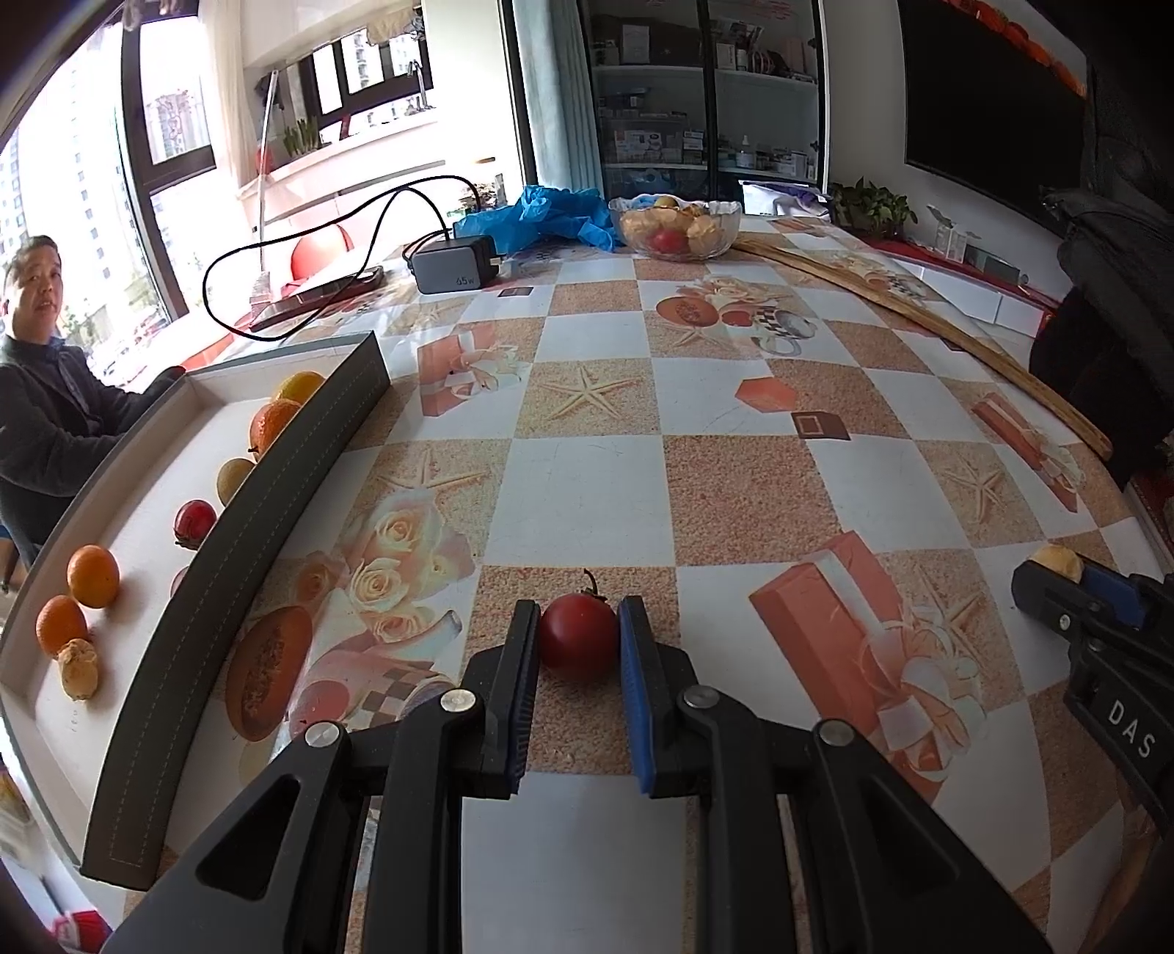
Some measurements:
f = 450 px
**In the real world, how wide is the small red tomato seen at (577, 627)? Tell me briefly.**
2.1 centimetres

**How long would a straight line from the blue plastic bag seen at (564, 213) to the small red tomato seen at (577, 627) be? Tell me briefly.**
They're about 42.7 centimetres apart.

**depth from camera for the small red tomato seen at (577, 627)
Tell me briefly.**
Looks like 10.5 centimetres.

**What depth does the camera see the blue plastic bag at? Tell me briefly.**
The camera is 38.8 centimetres from the blue plastic bag.

